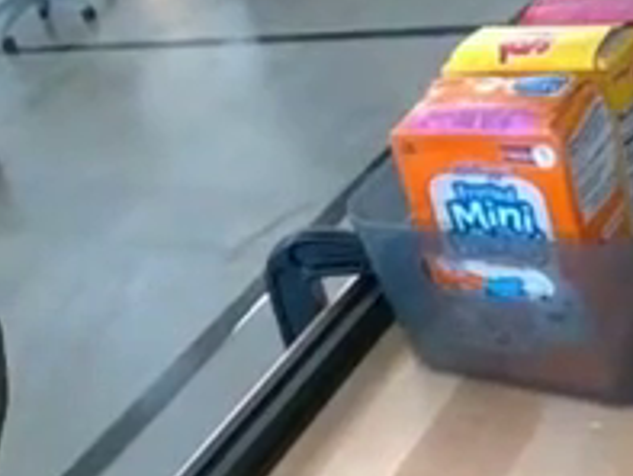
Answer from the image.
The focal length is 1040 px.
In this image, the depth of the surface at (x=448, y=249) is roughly 16 in.
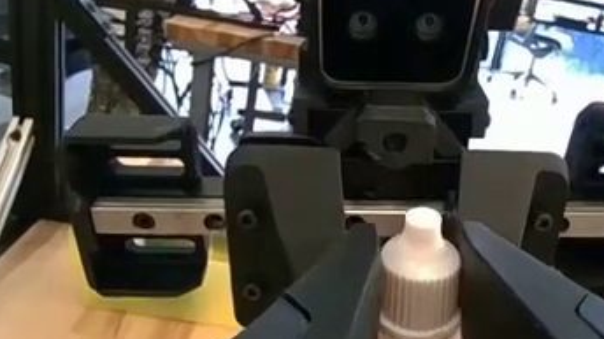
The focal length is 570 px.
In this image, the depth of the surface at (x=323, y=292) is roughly 3 in.
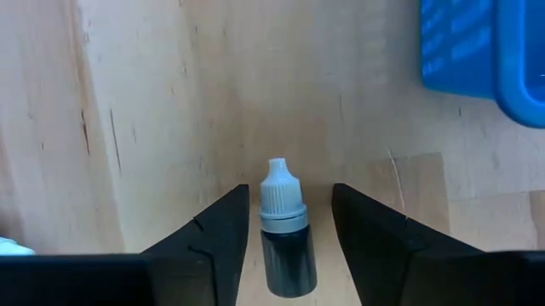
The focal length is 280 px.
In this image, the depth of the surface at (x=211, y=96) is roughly 4 in.
